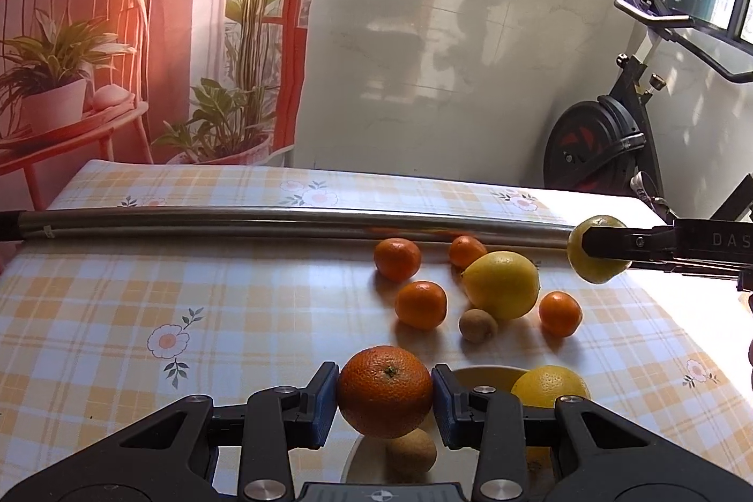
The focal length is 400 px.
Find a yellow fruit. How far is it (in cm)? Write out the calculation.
Position in the image: (501, 283)
Endpoints: (463, 285), (539, 285)
Size in the image = 539 − 463 = 76 px
True size ≈ 6.1 cm
Depth = focal length × true size / size in the image = 400 × 6.1 / 76 = 32.1 cm
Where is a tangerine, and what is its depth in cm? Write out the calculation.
Position in the image: (421, 302)
Endpoints: (395, 299), (446, 310)
Size in the image = √((446 − 395)² + (310 − 299)²) = 52 px
True size ≈ 3.8 cm
Depth = focal length × true size / size in the image = 400 × 3.8 / 52 = 29.2 cm
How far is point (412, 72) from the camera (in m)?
1.28
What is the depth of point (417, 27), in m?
1.17
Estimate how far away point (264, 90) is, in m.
0.96
